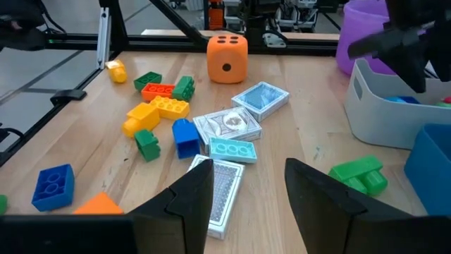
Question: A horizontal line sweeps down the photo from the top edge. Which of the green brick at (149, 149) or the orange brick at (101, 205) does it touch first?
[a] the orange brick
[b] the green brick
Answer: [b]

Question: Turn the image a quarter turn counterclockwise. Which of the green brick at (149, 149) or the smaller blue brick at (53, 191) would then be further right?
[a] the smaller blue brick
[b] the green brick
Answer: [a]

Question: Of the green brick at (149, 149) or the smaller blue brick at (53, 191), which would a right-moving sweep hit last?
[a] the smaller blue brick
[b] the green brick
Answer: [b]

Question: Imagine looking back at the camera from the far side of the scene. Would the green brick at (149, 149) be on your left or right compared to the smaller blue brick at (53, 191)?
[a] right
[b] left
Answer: [b]

